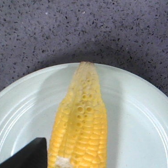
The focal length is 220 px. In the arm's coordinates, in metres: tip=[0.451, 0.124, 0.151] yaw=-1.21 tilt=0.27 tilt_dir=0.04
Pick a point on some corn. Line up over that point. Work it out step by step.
Corn: pixel (81, 133)
Spot straight below the gripper: (106, 138)
Offset right in the image ≈ -0.017 m
Offset up in the image ≈ 0.003 m
Image right, in the arm's axes = (cos(yaw), sin(yaw)) = (cos(-1.21), sin(-1.21)) = (0.353, -0.936)
Image up, in the arm's axes = (-sin(yaw), cos(yaw)) = (0.936, 0.353)
Move = offset right × image right + offset up × image up = -0.017 × (0.353, -0.936) + 0.003 × (0.936, 0.353) = (-0.003, 0.017) m
New position = tip + move = (0.451, 0.124) + (-0.003, 0.017) = (0.448, 0.141) m
Length of the move = √((-0.003)² + 0.017²) = 0.017 m
Lined up to begin with (within 0.02 m)? 0.017 < 0.02, so yes
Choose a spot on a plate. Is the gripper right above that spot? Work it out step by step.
Plate: pixel (146, 133)
Spot straight below the gripper: (106, 138)
Offset right in the image ≈ 0.038 m
Offset up in the image ≈ -0.008 m (measured parallel to the ground, though from here the point appears above the landing spot)
Image right, in the arm's axes = (cos(yaw), sin(yaw)) = (cos(-1.21), sin(-1.21)) = (0.353, -0.936)
Image up, in the arm's axes = (-sin(yaw), cos(yaw)) = (0.936, 0.353)
Move = offset right × image right + offset up × image up = 0.038 × (0.353, -0.936) + (-0.008) × (0.936, 0.353) = (0.006, -0.038) m
New position = tip + move = (0.451, 0.124) + (0.006, -0.038) = (0.457, 0.086) m
Length of the move = √(0.006² + (-0.038)²) = 0.038 m
Lined up (within 0.02 m)? 0.038 ≥ 0.02, so no
